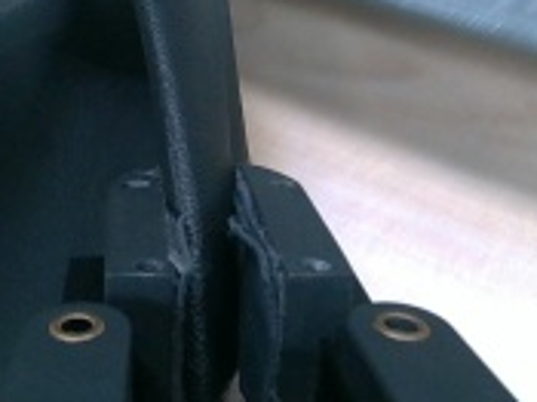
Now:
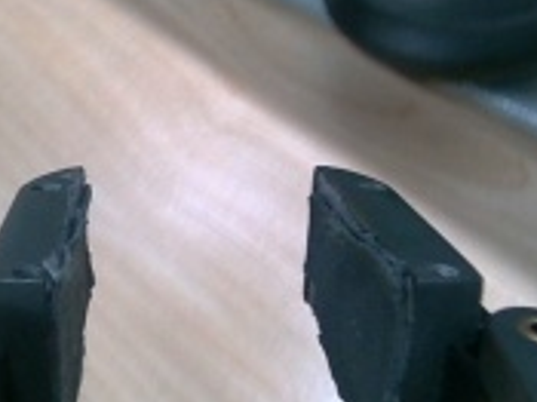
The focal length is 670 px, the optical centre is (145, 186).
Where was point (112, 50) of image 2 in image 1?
out of view
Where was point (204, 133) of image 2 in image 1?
out of view
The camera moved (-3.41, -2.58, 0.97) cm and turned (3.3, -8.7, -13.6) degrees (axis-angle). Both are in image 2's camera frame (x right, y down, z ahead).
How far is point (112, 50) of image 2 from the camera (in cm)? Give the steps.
In image 1: out of view, so can't triangulate
Depth by eye ≈ 27.8 cm
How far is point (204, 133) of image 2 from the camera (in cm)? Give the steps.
In image 1: out of view, so can't triangulate
Depth by eye ≈ 24.0 cm
